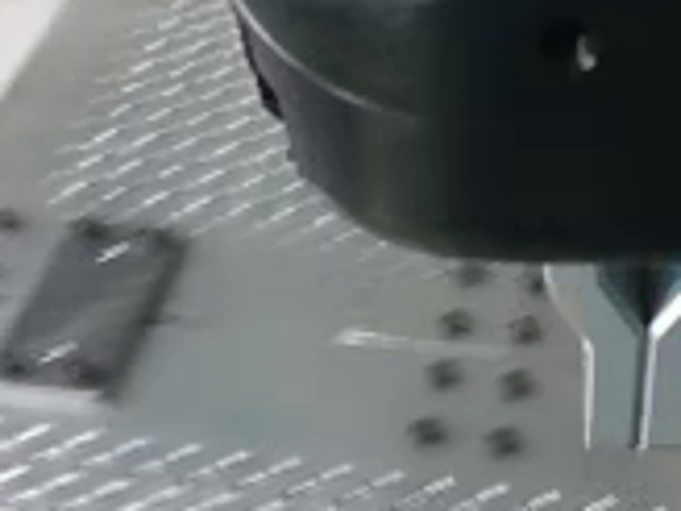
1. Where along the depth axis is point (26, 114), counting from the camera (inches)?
26.1
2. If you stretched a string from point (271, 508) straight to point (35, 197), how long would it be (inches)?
8.7
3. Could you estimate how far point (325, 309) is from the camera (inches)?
21.3
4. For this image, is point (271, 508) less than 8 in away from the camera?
no
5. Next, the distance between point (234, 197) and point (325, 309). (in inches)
3.5
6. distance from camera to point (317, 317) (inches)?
21.2
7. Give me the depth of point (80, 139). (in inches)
25.4
